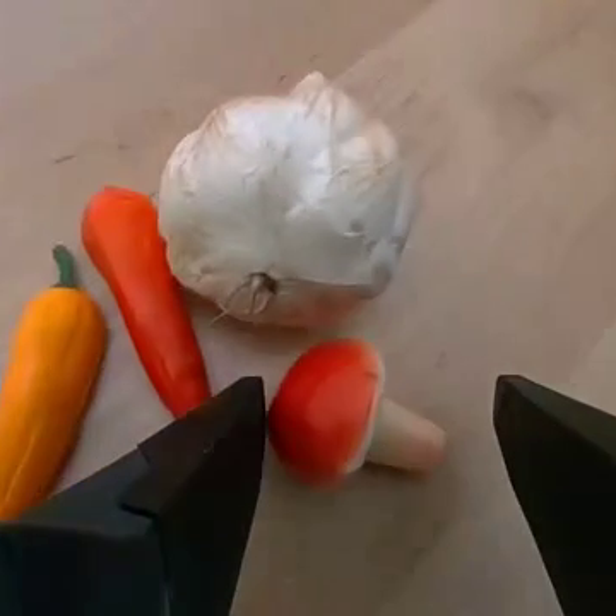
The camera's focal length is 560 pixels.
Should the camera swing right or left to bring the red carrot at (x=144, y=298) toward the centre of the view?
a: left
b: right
a
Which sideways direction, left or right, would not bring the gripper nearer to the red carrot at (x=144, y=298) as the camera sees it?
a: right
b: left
a
